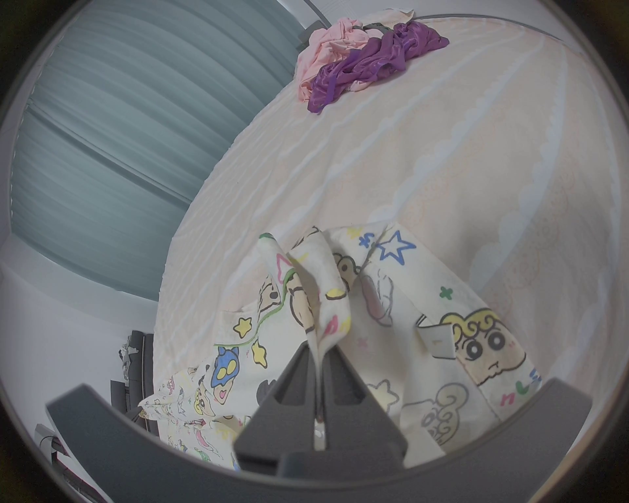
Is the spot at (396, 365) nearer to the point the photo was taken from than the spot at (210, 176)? yes
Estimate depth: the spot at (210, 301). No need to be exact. ~10 in
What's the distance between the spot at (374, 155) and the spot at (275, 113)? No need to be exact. ~23 in
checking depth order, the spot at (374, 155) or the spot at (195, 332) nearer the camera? the spot at (374, 155)
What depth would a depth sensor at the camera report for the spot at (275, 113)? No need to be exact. ~20 in
